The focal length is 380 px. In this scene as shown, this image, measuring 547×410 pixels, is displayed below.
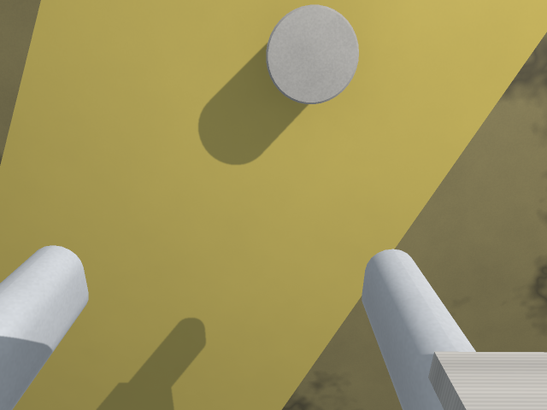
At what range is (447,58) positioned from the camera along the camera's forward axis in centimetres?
17.3

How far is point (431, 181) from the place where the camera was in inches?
7.65

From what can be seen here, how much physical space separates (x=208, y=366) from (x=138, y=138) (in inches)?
5.79

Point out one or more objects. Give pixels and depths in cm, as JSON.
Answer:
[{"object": "cylinder", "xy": [312, 54], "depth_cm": 13.1}]

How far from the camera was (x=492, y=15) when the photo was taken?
167 millimetres

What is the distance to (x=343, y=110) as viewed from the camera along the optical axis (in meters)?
0.183

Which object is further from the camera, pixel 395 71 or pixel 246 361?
pixel 246 361

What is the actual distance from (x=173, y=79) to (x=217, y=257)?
96mm

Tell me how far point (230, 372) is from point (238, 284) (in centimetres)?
6.6

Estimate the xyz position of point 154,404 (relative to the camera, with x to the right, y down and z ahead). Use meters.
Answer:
(-0.080, 0.133, 0.254)

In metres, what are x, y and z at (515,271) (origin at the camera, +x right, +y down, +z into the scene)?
(0.135, 0.037, 0.212)

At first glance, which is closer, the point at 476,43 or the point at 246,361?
the point at 476,43

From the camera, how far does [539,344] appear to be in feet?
0.754

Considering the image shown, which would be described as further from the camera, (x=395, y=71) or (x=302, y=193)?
(x=302, y=193)

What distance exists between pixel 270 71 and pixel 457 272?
0.512 ft

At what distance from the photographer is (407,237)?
20.6cm

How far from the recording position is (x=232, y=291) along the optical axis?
0.724 ft

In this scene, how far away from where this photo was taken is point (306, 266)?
0.214 metres
